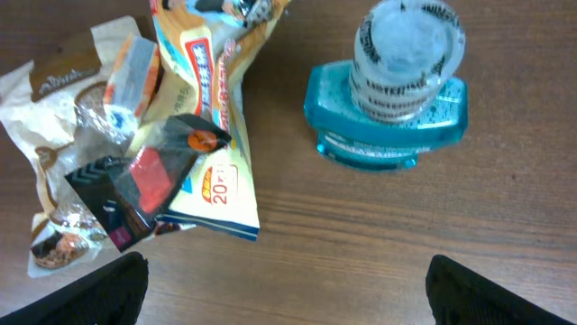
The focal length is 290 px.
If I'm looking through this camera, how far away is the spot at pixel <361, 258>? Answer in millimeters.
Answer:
244
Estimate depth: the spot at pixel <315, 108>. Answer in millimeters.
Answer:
134
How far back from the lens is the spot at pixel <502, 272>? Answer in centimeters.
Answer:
22.4
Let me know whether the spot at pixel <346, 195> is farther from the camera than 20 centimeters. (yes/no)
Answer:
yes
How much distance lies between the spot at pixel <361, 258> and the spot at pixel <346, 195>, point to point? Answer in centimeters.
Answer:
5.4
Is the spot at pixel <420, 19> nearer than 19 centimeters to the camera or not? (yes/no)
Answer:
yes
